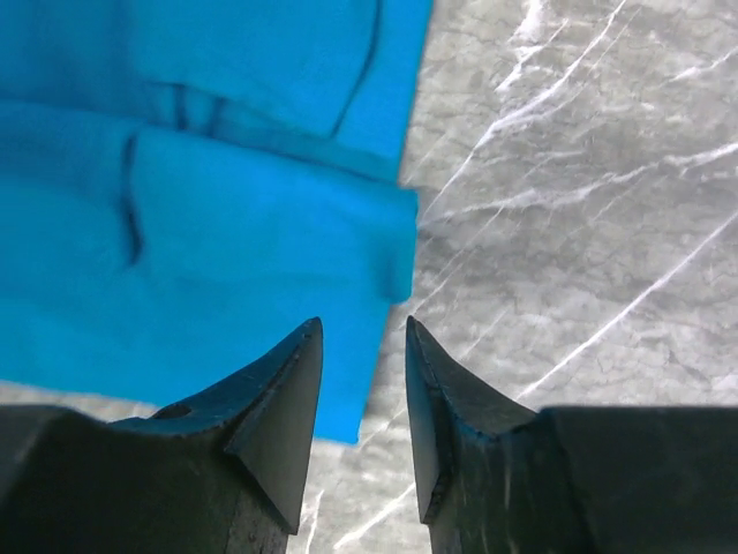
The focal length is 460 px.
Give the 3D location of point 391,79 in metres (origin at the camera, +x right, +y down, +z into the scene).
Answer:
(0.005, -0.077, 0.178)

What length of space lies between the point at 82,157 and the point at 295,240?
0.096 meters

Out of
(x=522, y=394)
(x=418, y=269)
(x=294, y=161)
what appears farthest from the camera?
(x=522, y=394)

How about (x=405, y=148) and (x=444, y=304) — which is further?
(x=444, y=304)

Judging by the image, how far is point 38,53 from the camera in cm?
18.1

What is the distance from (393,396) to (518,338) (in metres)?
0.071

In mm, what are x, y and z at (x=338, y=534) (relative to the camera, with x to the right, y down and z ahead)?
(-25, 163, 283)

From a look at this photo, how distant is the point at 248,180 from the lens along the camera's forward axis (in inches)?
6.98

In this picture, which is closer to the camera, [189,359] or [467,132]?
[467,132]

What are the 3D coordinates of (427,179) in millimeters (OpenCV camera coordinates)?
(21, -41, 197)

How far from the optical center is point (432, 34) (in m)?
0.175

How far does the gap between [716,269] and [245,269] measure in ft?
0.695

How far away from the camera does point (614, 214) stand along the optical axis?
198 millimetres

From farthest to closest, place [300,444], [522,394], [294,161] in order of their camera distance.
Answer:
[522,394] → [294,161] → [300,444]

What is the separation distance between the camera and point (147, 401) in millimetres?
229

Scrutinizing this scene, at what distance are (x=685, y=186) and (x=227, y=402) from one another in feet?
0.663

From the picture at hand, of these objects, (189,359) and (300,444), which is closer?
(300,444)

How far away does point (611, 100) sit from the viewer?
181mm

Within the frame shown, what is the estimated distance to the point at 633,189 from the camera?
193 mm

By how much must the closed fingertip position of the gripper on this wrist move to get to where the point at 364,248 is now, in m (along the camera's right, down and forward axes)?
(0.000, -0.029, 0.034)

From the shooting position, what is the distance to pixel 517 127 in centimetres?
18.6

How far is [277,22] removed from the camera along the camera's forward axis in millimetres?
170

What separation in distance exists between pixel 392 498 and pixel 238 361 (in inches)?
5.01

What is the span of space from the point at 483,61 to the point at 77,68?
0.163 m

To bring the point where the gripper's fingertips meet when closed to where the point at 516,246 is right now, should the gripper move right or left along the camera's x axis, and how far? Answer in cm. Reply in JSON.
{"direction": "right", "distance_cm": 6.8}

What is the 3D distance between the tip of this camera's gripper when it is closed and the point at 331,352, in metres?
0.069

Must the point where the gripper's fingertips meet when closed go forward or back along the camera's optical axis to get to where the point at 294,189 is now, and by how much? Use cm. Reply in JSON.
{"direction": "forward", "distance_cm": 2.8}
